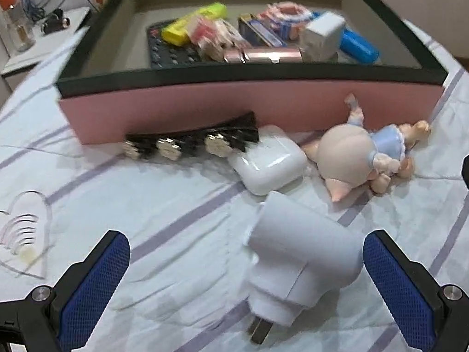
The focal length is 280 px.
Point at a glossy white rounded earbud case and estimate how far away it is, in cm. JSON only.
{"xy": [269, 165], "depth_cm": 16.5}
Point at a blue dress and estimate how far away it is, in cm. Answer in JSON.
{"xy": [366, 156], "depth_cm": 15.6}
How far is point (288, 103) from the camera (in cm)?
18.1
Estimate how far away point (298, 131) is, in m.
0.203
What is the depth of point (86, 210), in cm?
15.8
